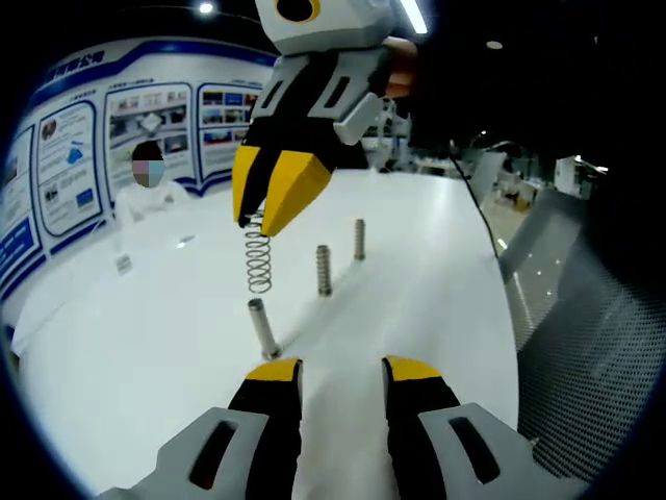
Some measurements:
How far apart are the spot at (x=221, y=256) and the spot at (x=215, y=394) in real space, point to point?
258 mm.
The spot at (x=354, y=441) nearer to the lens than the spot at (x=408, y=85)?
Yep.
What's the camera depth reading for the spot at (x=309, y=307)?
230 mm.
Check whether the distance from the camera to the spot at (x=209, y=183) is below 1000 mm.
Nope.
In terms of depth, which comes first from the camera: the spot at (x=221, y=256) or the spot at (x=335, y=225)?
The spot at (x=221, y=256).
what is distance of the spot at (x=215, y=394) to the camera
129 mm.
